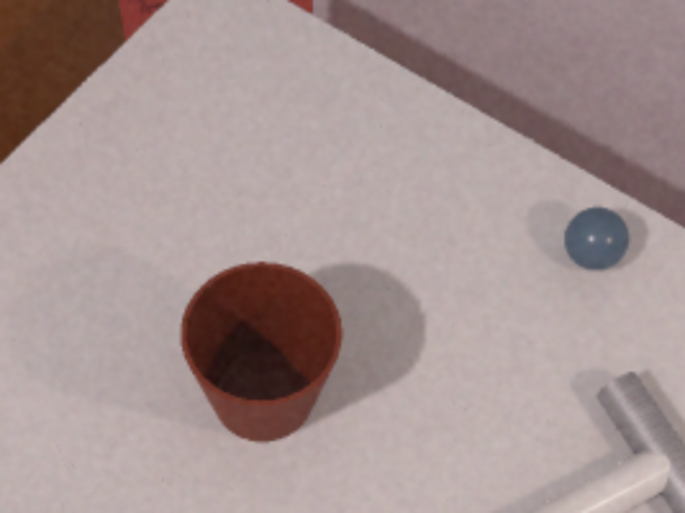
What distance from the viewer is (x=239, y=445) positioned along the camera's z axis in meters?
0.684

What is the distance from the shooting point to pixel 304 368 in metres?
0.701

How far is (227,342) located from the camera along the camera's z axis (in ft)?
2.259

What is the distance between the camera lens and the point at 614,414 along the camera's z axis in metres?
0.687

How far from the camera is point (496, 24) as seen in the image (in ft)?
3.197

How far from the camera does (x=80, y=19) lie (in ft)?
3.225

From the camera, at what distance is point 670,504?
0.663 m

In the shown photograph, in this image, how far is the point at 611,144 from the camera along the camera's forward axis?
3.264 ft

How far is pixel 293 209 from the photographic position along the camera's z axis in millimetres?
767
